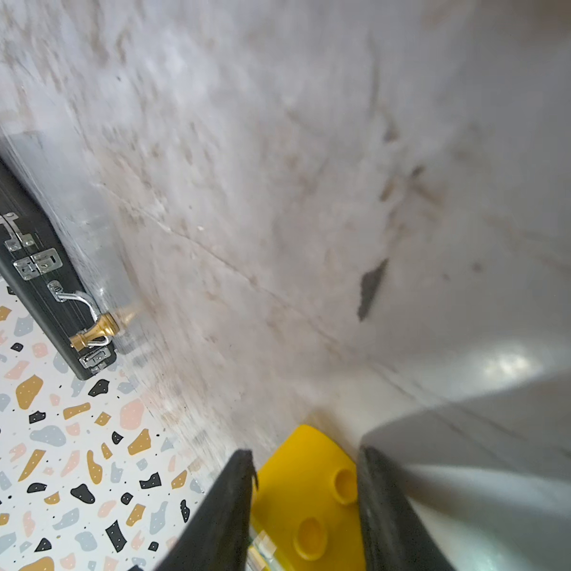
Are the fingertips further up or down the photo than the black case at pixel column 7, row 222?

In the photo, the fingertips appear further down.

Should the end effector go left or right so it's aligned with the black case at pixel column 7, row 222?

Relative to the gripper, the black case at pixel column 7, row 222 is on the left.

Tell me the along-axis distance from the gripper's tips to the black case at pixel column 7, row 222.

The approach-axis offset between the TCP and the black case at pixel column 7, row 222 is 0.271 metres.

